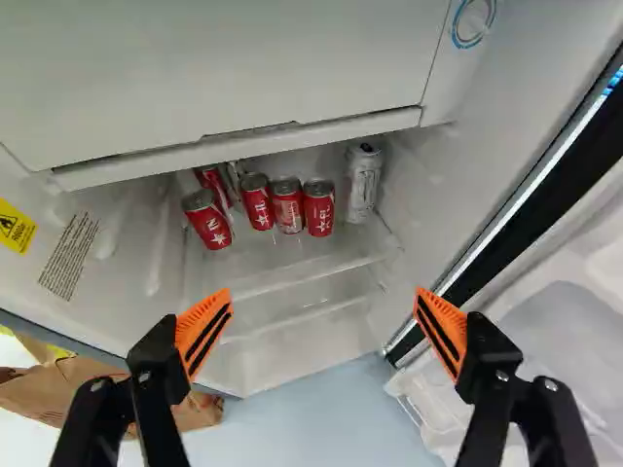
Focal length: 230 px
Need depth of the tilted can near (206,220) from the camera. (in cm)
38.3 cm.

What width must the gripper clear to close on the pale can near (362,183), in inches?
1.8 in.

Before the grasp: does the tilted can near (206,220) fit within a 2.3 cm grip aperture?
No.

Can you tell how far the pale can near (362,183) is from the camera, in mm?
398 mm.

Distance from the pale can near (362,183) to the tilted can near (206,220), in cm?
26.8 cm.

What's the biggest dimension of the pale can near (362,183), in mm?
151 mm.

